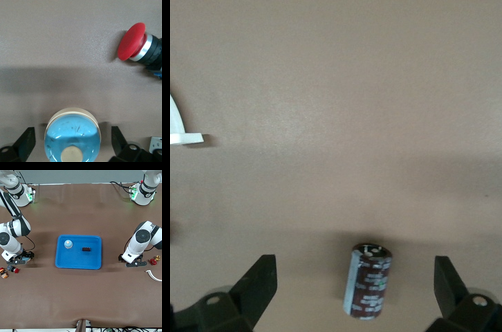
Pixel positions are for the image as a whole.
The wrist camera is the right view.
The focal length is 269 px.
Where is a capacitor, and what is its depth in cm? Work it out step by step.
Pixel: (370, 279)
Edge pixels: (347, 278), (386, 285)
Size in the image = sqrt((386 - 347)^2 + (285 - 278)^2) = 40 px
True size ≈ 2.9 cm
Depth = focal length * true size / size in the image = 269 * 2.9 / 40 = 19.5 cm
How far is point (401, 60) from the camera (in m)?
0.200
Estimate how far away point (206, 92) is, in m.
0.213
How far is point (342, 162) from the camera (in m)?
0.210
